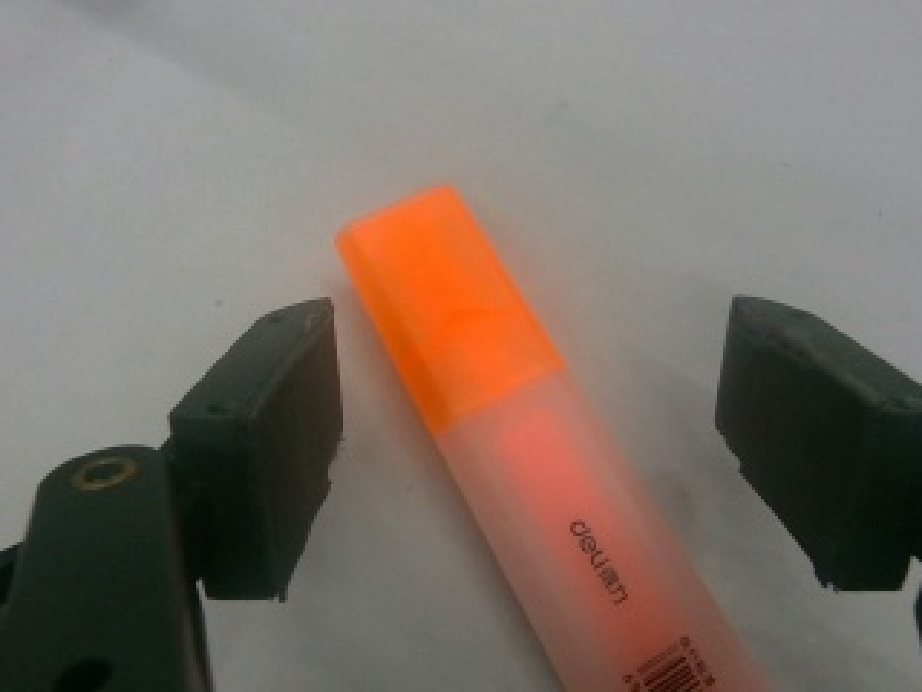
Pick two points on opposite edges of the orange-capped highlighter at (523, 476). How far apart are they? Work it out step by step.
Actual span ≈ 2.3 cm
Opposite edges: (472, 509), (600, 429)
Apparent span = sqrt((600 - 472)^2 + (509 - 429)^2) = 151 px
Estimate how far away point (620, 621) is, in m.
0.08
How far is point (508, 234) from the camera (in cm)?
12.5
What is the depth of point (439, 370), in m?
0.10
